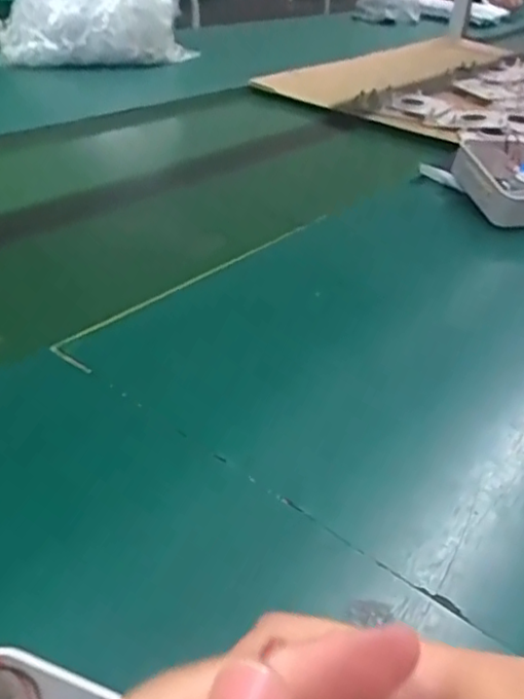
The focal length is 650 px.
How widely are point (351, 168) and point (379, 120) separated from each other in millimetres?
172

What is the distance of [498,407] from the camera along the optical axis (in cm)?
87.8

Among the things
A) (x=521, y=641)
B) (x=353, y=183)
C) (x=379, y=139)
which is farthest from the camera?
(x=379, y=139)

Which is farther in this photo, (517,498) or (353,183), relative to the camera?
(353,183)

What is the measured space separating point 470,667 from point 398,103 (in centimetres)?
97.5

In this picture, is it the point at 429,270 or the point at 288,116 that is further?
the point at 288,116

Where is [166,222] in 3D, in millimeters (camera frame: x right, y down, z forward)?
(-98, -131, 692)

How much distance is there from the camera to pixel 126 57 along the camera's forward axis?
1140 mm

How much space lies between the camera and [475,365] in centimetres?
84.8

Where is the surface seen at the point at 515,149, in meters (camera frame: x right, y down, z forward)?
(0.303, -0.239, 0.768)

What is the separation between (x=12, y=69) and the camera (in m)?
1.090

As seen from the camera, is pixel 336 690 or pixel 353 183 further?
pixel 353 183

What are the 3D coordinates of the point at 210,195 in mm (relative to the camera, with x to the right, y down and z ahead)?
(-60, -179, 778)

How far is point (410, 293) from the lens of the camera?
0.808 m

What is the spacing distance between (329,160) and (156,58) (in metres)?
0.429

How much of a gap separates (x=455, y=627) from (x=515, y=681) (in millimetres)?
146

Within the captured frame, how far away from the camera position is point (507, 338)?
0.833 meters

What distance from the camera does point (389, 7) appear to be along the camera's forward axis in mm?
1810

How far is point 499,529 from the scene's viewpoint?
0.377 meters

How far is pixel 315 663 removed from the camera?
0.100m

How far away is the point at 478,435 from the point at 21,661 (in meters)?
0.763

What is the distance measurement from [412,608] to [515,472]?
0.137 m

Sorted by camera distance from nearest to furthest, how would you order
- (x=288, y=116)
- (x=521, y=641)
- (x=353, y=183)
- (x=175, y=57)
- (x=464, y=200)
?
1. (x=521, y=641)
2. (x=464, y=200)
3. (x=353, y=183)
4. (x=288, y=116)
5. (x=175, y=57)
